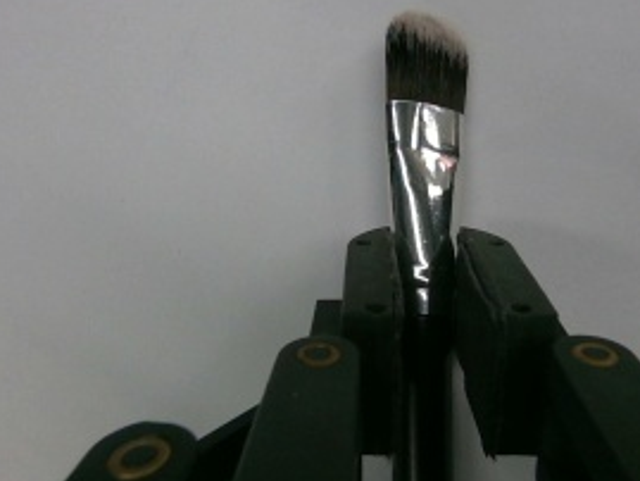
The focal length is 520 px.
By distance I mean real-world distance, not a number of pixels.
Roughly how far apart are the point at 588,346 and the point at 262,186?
78mm

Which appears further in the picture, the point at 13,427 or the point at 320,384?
the point at 13,427

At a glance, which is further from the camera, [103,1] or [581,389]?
[103,1]

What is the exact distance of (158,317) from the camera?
4.67 inches

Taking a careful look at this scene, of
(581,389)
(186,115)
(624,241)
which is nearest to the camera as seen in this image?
(581,389)

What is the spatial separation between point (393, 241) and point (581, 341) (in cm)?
3.6

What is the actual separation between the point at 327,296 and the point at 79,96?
0.08 metres

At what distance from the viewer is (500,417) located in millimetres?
70

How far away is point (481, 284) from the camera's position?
0.08 m

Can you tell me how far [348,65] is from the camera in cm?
12.3

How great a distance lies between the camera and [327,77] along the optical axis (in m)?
0.12

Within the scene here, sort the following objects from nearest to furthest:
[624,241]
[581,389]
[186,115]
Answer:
[581,389]
[624,241]
[186,115]

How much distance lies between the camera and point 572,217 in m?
0.11

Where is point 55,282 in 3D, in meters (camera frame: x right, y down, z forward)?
(-0.059, 0.009, 0.124)

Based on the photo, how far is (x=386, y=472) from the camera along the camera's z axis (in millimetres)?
88

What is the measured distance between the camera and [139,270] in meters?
0.12

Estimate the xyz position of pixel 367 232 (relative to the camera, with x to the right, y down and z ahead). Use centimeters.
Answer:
(1.0, -0.2, 10.3)

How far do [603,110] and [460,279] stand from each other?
6.1cm

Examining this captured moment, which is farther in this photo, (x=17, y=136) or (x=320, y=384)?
(x=17, y=136)

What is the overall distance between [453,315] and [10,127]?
11.5 cm

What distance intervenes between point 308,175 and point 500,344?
0.215 feet

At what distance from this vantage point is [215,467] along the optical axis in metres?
0.06

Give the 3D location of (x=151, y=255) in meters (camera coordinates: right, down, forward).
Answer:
(-0.038, 0.004, 0.122)
